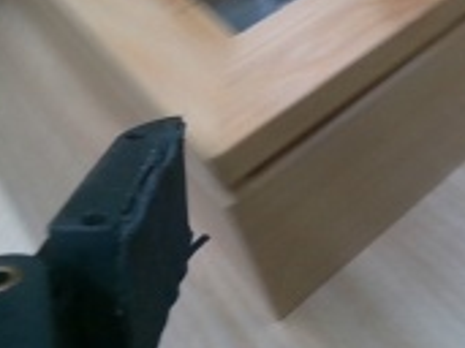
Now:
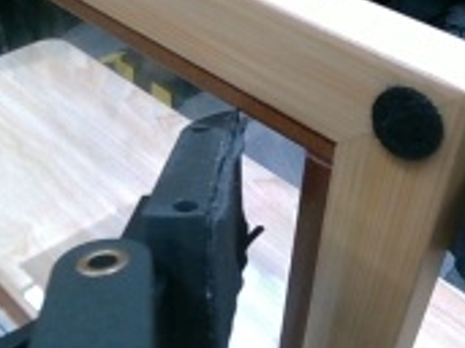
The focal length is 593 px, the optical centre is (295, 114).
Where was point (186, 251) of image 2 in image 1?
on the gripper
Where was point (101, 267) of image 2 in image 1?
on the gripper
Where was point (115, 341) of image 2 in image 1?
on the gripper
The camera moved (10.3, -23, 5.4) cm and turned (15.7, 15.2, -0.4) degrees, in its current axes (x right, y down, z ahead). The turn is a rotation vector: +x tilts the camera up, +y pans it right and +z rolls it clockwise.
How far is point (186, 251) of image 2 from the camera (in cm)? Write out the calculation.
In image 1: it moves with the camera, so can't triangulate
Estimated depth ≈ 7.1 cm
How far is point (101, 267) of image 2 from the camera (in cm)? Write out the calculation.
In image 1: it moves with the camera, so can't triangulate
Estimated depth ≈ 6.7 cm
